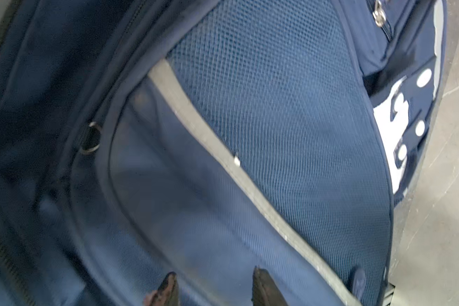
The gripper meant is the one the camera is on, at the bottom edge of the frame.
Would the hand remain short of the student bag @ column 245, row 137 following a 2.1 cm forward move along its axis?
yes
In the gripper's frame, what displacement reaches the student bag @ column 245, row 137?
1.5 cm to the right, 4.5 cm up, 4.3 cm forward
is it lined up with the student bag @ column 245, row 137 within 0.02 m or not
no
